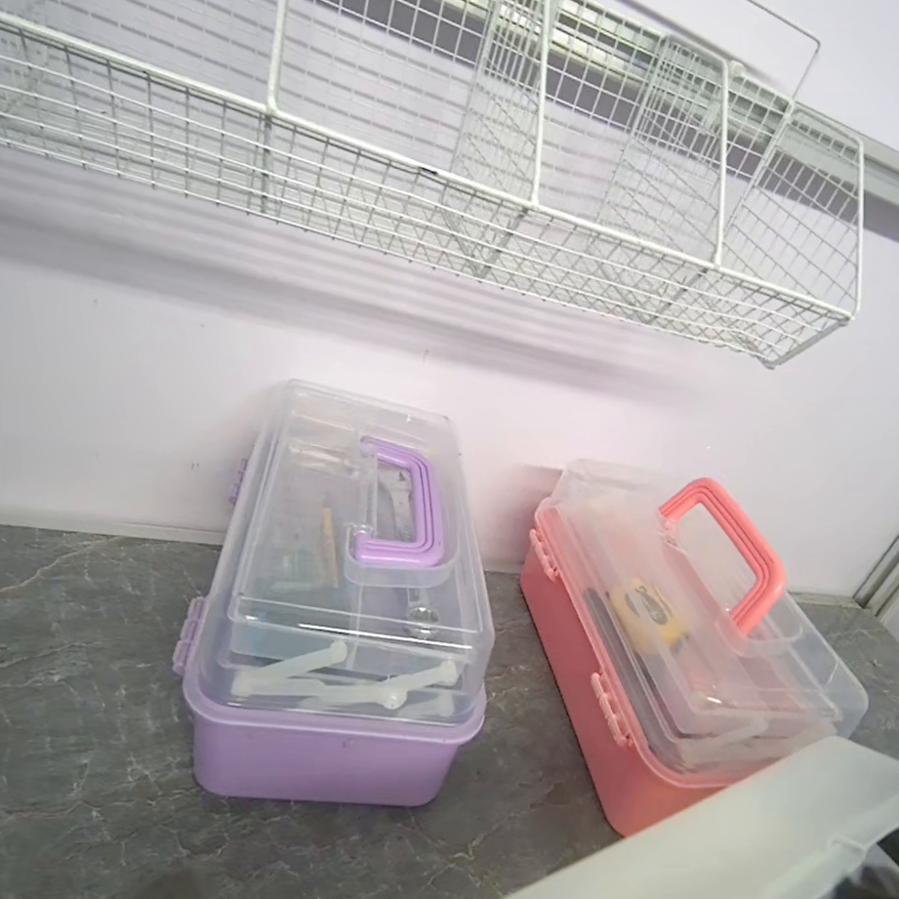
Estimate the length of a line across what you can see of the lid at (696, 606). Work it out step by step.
Physical span ~ 12.5 cm
Endpoints: (605, 651), (780, 565)
Apparent span = sqrt((780 - 605)**2 + (651 - 565)**2) = 195 px
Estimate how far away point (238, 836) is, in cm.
35.0
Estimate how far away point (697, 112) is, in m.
0.433
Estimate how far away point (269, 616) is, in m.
0.324
